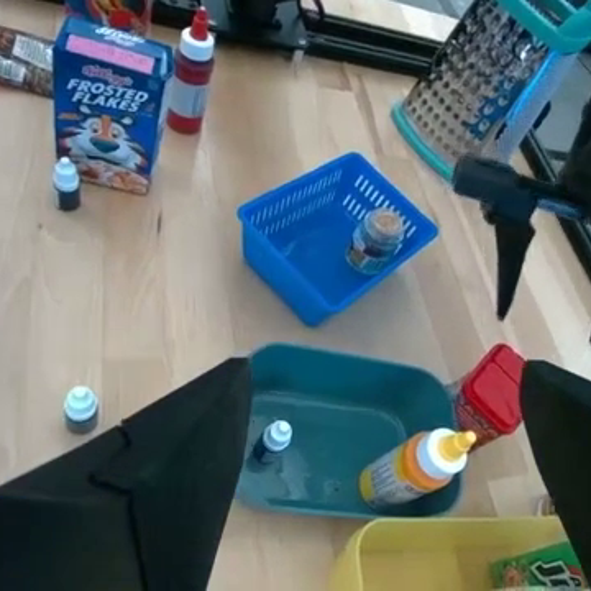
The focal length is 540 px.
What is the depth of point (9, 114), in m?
0.455
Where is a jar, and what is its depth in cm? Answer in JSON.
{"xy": [378, 242], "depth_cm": 46.2}
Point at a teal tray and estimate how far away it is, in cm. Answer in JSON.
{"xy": [330, 409], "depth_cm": 41.1}
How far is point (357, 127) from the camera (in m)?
0.623
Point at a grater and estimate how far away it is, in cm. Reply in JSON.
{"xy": [517, 74], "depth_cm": 54.0}
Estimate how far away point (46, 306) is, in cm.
37.7
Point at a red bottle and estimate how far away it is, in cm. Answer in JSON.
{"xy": [196, 48], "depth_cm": 44.9}
